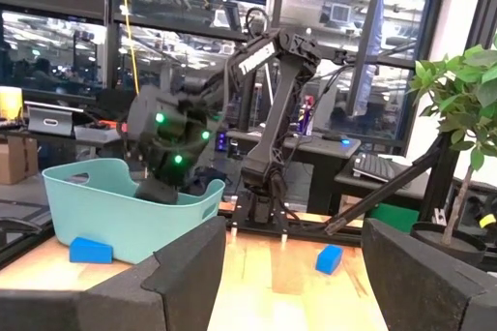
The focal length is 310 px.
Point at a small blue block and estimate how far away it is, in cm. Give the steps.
Pixel: (331, 255)
Opposite edges: (324, 272), (333, 246)
Apparent span = √((333 - 324)² + (272 - 246)²) = 28 px
True span ≈ 5.0 cm
Depth = focal length × true span / apparent span = 310 × 5.0 / 28 = 55.4 cm
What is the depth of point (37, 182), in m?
3.01
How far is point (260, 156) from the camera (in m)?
0.66
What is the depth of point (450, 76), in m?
0.52
